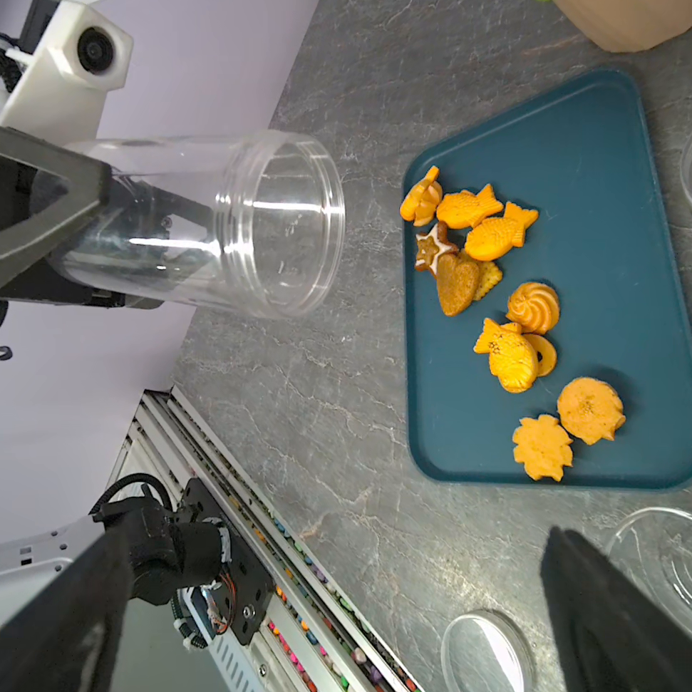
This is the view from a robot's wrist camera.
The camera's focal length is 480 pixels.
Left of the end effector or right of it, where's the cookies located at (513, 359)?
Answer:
I'm going with right.
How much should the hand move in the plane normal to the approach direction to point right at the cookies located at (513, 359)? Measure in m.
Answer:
The gripper should go 0.134 meters to the right and 0.121 meters down.
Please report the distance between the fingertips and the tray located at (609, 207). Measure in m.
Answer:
0.368 meters.
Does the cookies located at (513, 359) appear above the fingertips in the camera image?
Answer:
Yes.
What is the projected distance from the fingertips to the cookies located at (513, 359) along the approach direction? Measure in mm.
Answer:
245 millimeters along the approach axis.
